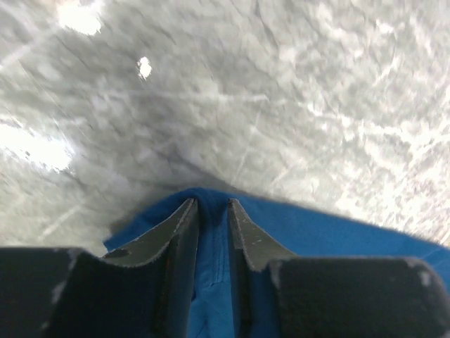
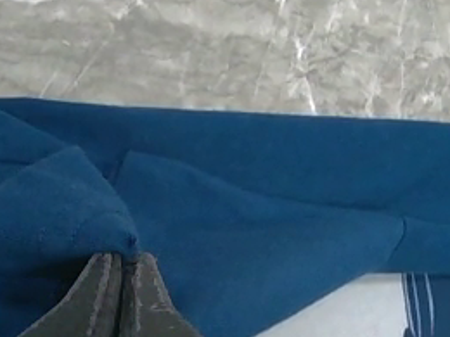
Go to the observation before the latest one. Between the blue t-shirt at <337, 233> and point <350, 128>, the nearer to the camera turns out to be point <350, 128>.
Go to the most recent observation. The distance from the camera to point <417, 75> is 38 cm.
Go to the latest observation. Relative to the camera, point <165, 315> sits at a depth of 10 cm.
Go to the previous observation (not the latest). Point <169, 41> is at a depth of 14 cm.
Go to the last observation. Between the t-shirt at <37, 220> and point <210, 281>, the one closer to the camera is the t-shirt at <37, 220>.
